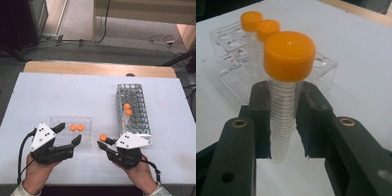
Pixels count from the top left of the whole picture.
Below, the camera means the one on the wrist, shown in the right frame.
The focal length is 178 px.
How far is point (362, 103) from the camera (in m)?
0.249
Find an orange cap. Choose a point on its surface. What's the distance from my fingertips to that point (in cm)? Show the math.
Where the fingertips would meet: pixel (284, 108), depth ≈ 11.2 cm
Orange cap: pixel (289, 57), depth ≈ 5.9 cm
Ahead = object depth − fingertip depth = 5.9 − 11.2 = -5.3 cm
Right of the fingertips ≈ -0.2 cm
Down from the fingertips ≈ -2.0 cm
Distance = √(ahead² + right² + down²) = √((-5.3)² + (-0.2)² + (-2.0)²) = 5.7 cm
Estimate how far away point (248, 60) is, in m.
0.205
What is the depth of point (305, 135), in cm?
8.2
